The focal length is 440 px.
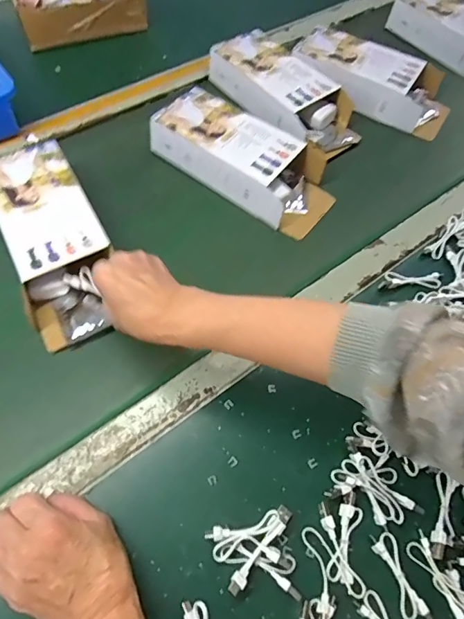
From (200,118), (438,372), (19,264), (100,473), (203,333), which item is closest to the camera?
(438,372)

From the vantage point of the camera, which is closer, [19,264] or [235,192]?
[19,264]

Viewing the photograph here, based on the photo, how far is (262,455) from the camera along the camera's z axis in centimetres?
41.8

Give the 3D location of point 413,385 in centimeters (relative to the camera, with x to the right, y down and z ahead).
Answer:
(12.7, 5.3, 30.6)

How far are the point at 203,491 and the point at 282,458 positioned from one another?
0.08 m

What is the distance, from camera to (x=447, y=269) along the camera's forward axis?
53.1 centimetres

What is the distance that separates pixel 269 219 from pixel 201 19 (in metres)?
0.78

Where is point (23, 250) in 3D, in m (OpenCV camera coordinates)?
(-0.224, -0.063, 0.468)

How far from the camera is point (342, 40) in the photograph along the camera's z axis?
67.8 centimetres

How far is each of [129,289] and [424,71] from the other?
1.990 ft

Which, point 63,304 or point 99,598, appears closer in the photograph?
point 99,598

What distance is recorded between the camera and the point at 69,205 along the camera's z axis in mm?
497

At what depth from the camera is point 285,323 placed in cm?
34.9

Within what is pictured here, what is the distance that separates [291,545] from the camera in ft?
1.24

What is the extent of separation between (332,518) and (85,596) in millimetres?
208

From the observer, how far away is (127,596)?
0.33m

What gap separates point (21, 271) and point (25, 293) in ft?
0.08

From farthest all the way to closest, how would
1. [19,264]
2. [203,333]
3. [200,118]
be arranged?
1. [200,118]
2. [19,264]
3. [203,333]

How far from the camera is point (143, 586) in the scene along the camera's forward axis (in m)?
0.36

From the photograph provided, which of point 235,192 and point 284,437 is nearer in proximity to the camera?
point 284,437

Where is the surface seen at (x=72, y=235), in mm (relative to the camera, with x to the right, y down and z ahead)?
(-176, -81, 479)

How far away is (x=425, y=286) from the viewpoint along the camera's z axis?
0.51 meters

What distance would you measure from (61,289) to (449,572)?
461 millimetres
